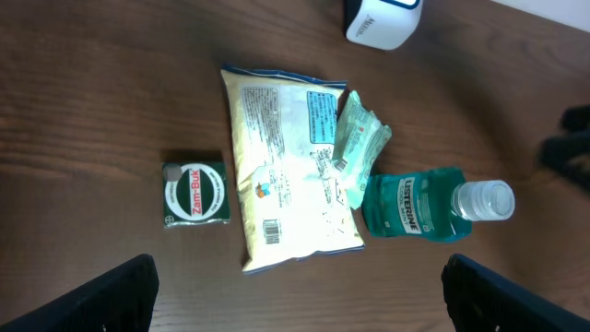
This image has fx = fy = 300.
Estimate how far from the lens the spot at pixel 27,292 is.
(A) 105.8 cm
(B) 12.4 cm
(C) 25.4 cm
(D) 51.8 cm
C
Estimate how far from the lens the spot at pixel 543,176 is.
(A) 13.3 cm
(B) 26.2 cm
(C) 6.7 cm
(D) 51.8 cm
D
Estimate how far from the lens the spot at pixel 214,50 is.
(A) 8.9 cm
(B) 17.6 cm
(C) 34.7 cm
C
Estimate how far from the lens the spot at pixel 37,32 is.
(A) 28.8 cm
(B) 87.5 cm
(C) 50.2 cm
A
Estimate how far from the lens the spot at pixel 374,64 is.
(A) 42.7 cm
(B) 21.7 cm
A
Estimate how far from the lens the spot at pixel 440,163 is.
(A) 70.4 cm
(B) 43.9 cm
B
